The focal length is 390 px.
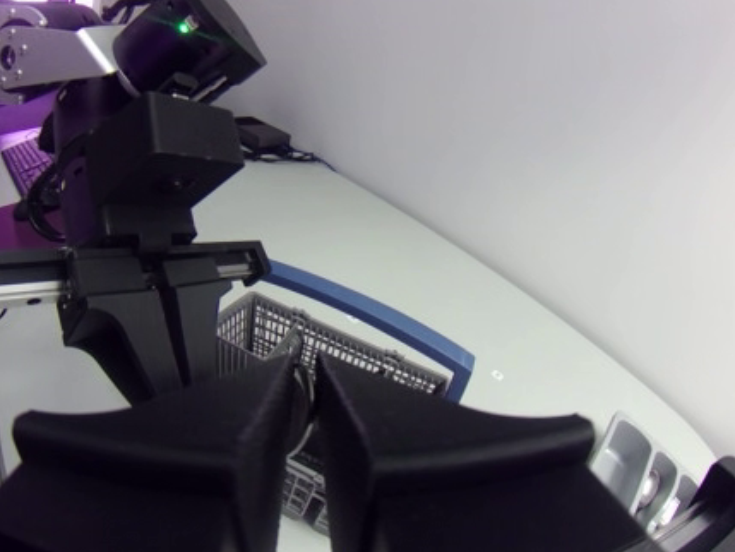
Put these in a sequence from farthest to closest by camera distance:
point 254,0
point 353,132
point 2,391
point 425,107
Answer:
point 254,0 → point 353,132 → point 425,107 → point 2,391

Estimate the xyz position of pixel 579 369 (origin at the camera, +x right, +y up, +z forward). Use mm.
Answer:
(377, -164, 599)

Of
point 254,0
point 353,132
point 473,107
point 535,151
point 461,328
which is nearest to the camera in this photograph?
point 461,328

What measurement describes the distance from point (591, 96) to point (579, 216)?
22.6cm

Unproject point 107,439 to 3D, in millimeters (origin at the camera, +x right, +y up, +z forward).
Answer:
(-29, -20, 35)

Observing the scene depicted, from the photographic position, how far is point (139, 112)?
0.365 feet

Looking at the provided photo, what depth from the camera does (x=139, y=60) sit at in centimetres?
15.0

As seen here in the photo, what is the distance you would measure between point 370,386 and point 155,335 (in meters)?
0.10

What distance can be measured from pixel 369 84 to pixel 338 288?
2.700 feet

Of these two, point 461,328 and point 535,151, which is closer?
point 461,328

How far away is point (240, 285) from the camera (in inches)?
22.65

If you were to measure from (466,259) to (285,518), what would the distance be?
0.64 metres

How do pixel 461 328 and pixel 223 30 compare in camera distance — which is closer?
pixel 223 30

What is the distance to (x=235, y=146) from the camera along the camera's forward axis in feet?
0.45

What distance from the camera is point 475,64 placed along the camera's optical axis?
0.71 metres

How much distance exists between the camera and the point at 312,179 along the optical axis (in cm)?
99.8

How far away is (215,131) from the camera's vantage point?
5.16 inches

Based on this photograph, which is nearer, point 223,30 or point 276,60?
point 223,30

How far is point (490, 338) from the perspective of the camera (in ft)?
2.01

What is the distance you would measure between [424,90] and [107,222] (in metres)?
0.83

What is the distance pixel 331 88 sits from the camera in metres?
1.00

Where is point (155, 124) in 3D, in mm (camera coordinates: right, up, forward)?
(-70, 51, 110)

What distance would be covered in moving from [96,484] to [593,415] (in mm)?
647
